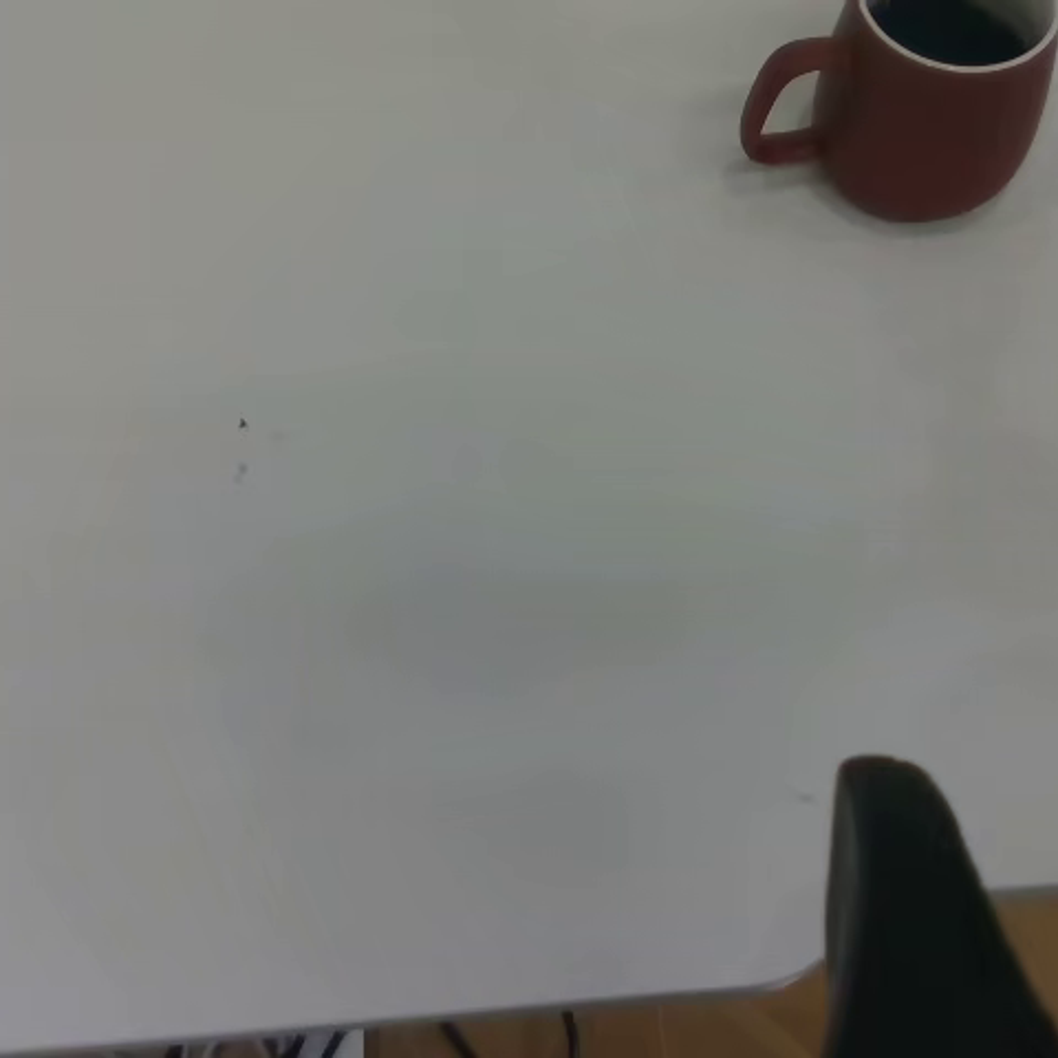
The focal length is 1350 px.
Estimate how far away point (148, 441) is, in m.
0.540
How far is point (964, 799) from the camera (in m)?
0.476
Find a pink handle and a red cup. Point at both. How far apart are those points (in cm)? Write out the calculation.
Pink handle: at (805, 56), depth ≈ 54.2 cm
Red cup: at (918, 137), depth ≈ 53.3 cm
Difference in the image plane ≈ 5.5 cm
Depth difference = 54.2 − 53.3 = 0.9 cm
Distance = √(difference in the image plane² + depth difference²) = √(5.5² + 0.9²) = 5.6 cm
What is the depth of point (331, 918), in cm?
46.1
